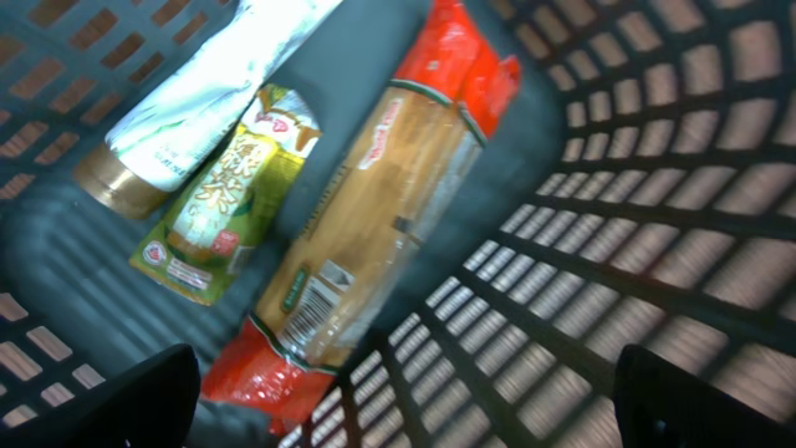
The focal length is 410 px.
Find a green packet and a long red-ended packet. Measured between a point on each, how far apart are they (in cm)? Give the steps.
Green packet: at (230, 193), depth ≈ 23.2 cm
Long red-ended packet: at (372, 213), depth ≈ 24.6 cm
Offset in the image plane ≈ 8.1 cm
Depth offset = 24.6 - 23.2 = 1.4 cm
Total distance = √(offset in the image plane² + depth offset²) = √(8.1² + 1.4²) = 8.2 cm
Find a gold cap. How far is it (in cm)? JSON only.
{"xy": [120, 183], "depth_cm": 22.6}
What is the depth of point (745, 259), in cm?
12.7
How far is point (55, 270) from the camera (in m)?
0.267
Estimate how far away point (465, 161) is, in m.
0.273
